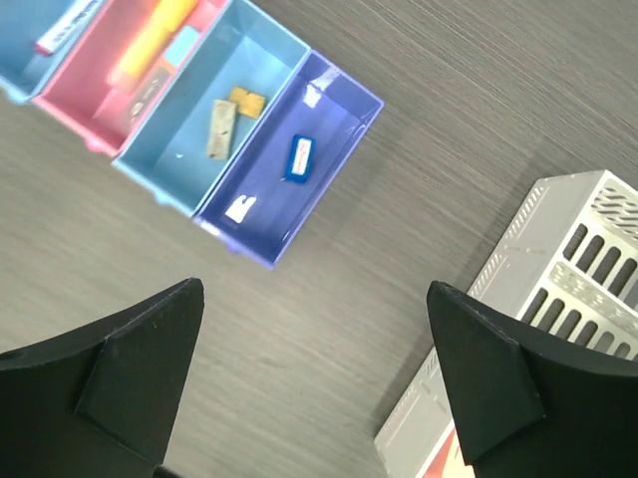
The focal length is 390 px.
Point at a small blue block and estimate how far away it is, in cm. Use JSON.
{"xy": [302, 149], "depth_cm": 34.5}
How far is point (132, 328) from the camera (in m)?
0.094
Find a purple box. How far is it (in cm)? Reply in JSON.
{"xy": [255, 209], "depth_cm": 38.9}
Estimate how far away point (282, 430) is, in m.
0.402
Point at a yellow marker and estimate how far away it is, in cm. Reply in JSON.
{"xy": [132, 74], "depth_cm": 36.0}
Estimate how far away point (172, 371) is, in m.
0.119
